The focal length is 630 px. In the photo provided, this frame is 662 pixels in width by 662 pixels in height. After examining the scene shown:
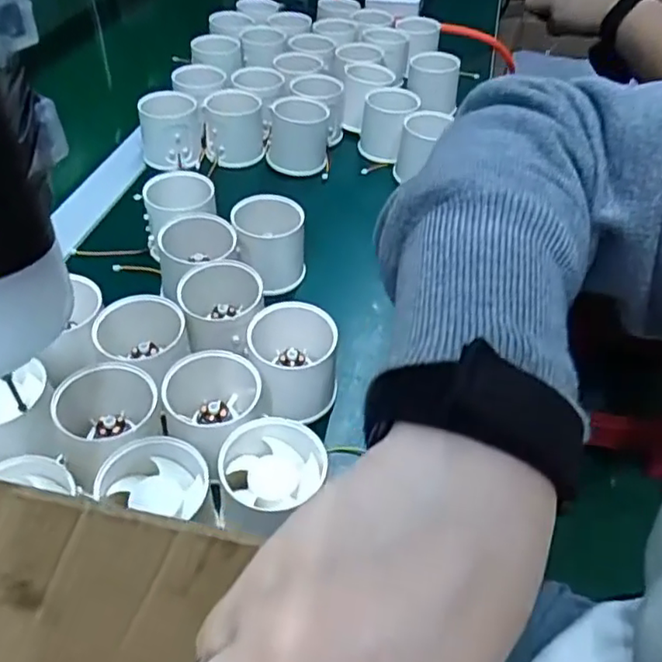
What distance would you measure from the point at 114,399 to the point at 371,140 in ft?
1.216

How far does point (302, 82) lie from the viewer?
0.600m

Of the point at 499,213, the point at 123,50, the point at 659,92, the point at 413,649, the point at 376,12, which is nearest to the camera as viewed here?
the point at 413,649

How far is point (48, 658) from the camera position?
19.5 centimetres

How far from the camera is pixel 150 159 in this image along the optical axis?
56.2 centimetres

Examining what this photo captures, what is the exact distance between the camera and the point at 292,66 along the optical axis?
621 mm

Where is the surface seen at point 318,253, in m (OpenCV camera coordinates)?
(-0.012, -0.075, 0.599)

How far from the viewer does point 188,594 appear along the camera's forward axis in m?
0.197

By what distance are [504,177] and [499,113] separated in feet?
0.168

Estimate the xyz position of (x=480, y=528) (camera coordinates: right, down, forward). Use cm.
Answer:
(3.8, 4.9, 15.9)

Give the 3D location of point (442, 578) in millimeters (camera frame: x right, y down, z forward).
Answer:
(27, 60, 153)

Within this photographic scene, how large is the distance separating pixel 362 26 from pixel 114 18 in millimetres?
824

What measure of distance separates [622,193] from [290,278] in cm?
24.7

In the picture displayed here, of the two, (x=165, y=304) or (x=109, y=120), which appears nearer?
(x=165, y=304)

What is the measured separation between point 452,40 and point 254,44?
273 mm

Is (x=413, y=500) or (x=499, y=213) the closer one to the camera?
(x=413, y=500)

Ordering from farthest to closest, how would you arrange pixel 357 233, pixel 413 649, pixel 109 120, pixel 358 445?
pixel 109 120 > pixel 357 233 > pixel 358 445 > pixel 413 649

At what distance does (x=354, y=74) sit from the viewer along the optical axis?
61.4 centimetres

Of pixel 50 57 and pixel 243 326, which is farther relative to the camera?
pixel 50 57

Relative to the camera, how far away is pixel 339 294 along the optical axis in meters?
0.607

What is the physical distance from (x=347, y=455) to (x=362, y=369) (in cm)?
6.5

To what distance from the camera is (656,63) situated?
76.2cm

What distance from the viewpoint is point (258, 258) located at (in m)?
0.434
